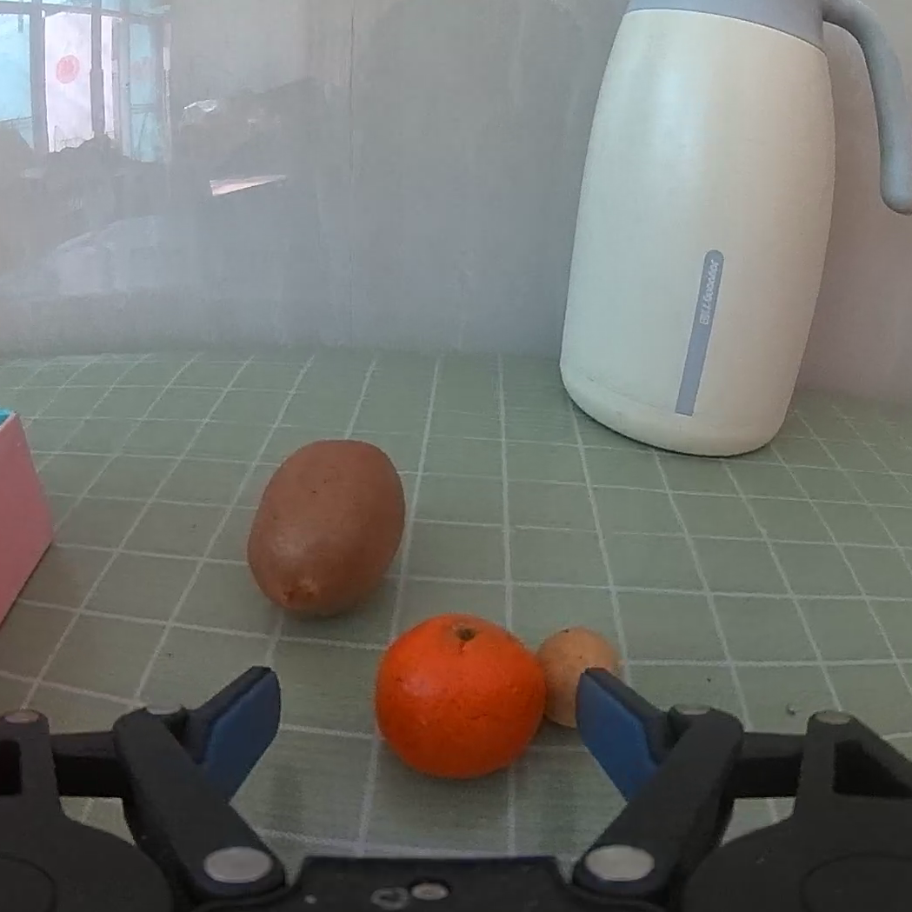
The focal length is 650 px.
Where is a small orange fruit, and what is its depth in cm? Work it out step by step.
Location: (457, 695)
Edge pixels: (376, 696), (545, 696)
Apparent span = 545 - 376 = 169 px
Actual span ≈ 3.9 cm
Distance = focal length × actual span / apparent span = 650 × 3.9 / 169 = 15.0 cm
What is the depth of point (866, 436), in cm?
32.1
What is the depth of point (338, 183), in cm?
34.6
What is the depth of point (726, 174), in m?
0.216
